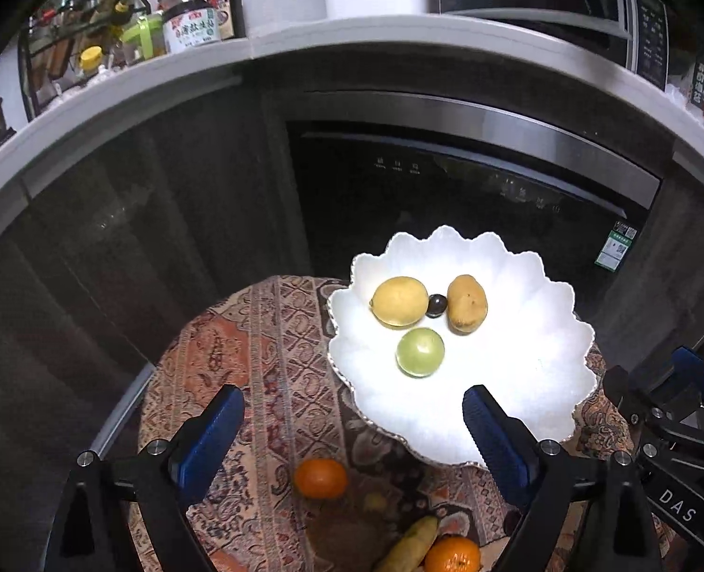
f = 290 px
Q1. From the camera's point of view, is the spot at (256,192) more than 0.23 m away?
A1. yep

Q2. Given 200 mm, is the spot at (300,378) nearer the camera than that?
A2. nope

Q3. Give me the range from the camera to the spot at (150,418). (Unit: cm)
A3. The depth is 26.0 cm.

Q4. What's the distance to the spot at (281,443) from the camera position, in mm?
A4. The spot at (281,443) sits about 248 mm away.

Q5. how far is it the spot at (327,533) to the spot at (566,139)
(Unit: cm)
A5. About 50.4 cm apart.

